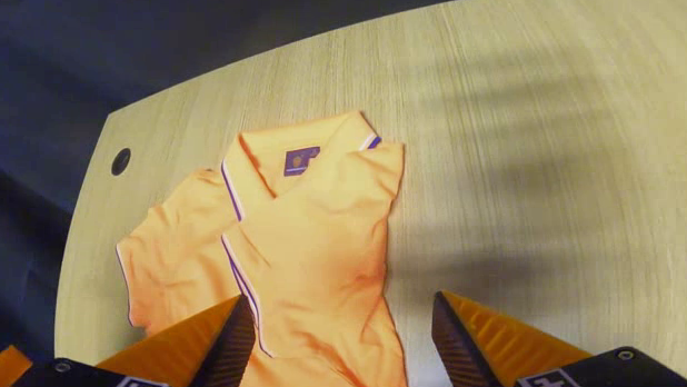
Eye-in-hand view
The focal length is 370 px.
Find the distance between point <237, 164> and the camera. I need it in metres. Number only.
0.359

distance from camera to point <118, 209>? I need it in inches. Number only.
17.0

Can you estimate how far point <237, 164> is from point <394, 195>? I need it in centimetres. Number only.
17.6

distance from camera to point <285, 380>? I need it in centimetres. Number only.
24.3

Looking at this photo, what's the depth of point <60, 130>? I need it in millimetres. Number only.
526

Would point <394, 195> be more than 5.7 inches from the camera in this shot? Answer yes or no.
yes

